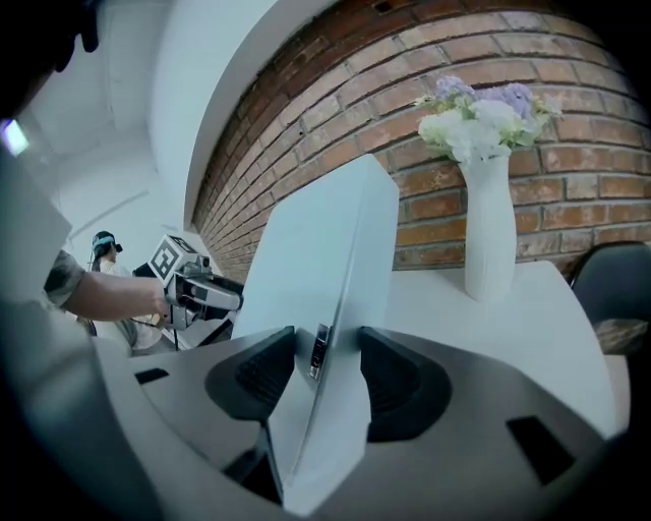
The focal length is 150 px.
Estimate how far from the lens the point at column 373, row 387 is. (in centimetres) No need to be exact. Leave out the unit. 7
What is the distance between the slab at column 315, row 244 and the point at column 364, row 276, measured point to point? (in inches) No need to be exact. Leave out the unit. 2
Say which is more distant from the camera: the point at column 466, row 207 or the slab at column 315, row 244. point at column 466, row 207
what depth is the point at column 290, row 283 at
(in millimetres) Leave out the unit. 125
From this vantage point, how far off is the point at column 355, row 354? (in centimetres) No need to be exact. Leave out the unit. 9
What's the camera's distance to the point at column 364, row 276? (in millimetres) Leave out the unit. 102
